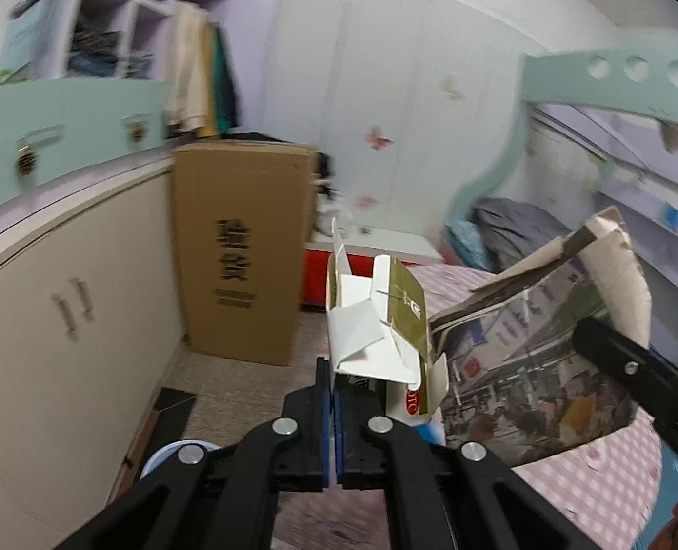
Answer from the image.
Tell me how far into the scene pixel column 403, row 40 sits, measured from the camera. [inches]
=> 45.6
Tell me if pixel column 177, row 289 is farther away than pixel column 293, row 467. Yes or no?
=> Yes
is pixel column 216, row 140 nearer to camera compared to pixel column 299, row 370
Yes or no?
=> Yes
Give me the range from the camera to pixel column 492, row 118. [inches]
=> 53.1
